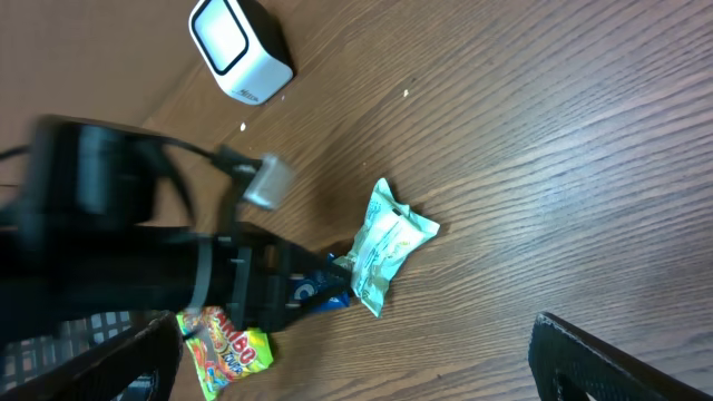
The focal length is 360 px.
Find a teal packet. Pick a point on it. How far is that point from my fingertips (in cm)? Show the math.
Where the fingertips would meet: pixel (352, 331), depth ≈ 9.5 cm
Teal packet: pixel (394, 232), depth ≈ 33.9 cm
Forward = object depth − fingertip depth = 33.9 − 9.5 = 24.4 cm
Right of the fingertips ≈ 3.9 cm
Down from the fingertips ≈ -0.4 cm
Straight-line distance = √(forward² + right² + down²) = √(24.4² + 3.9² + (-0.4)²) = 24.7 cm
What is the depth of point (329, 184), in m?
0.44
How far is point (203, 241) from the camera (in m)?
0.27
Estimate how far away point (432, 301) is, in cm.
35.6
